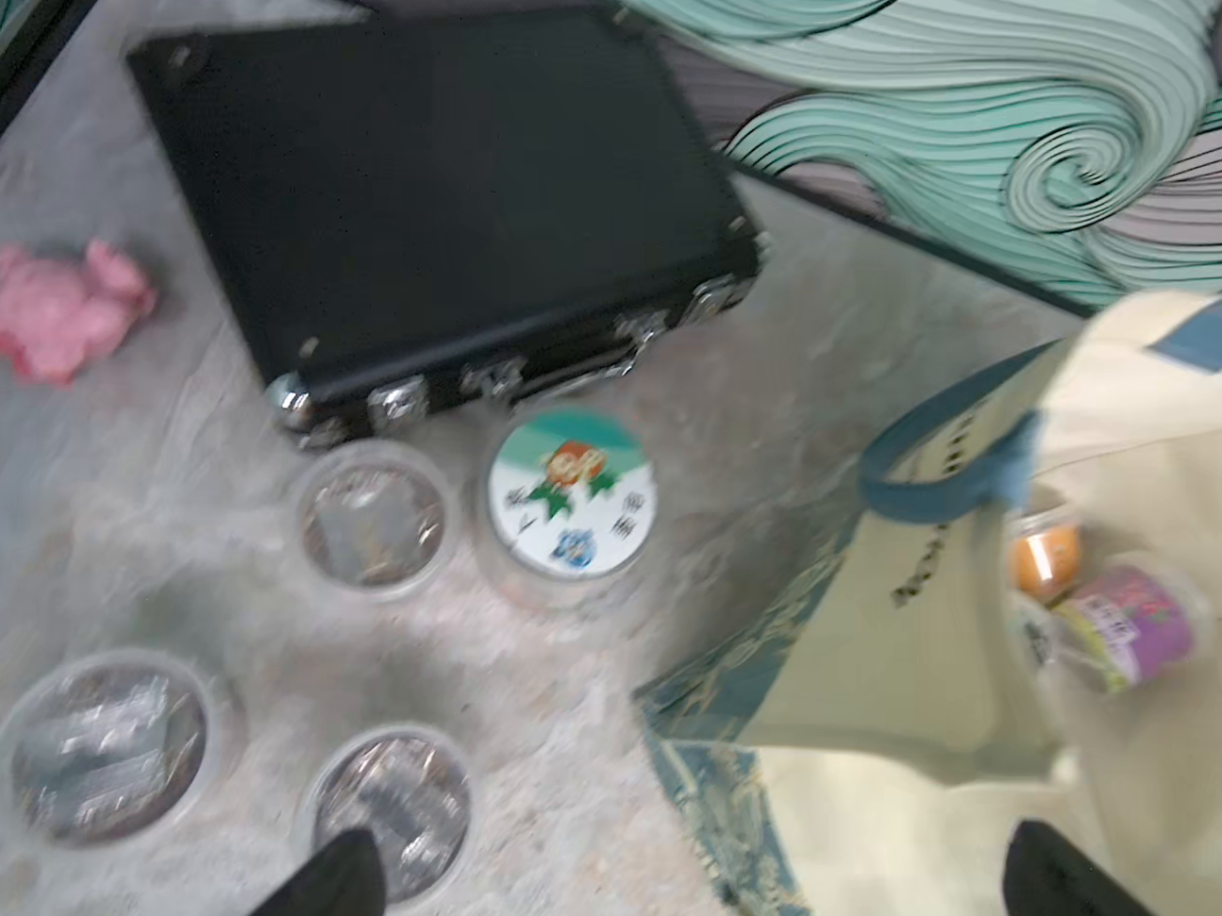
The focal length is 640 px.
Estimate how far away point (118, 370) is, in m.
0.314
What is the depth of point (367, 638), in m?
0.314
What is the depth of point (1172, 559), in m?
0.372
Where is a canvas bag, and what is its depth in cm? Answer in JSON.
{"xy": [851, 771], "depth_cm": 22.0}
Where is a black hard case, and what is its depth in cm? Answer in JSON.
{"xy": [455, 189], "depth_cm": 34.0}
